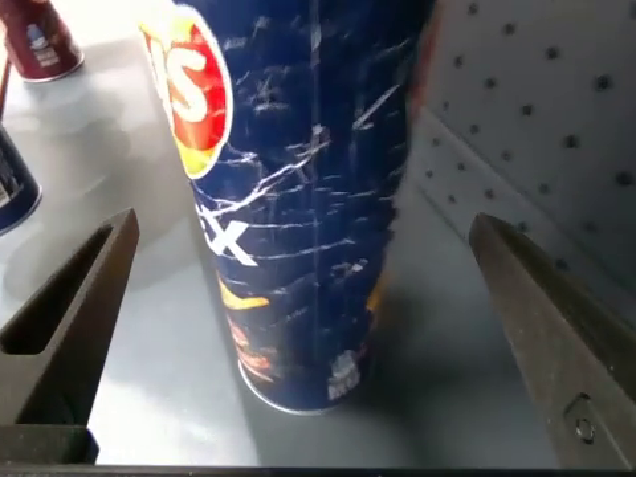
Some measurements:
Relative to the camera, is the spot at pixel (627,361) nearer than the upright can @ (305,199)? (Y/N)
Y
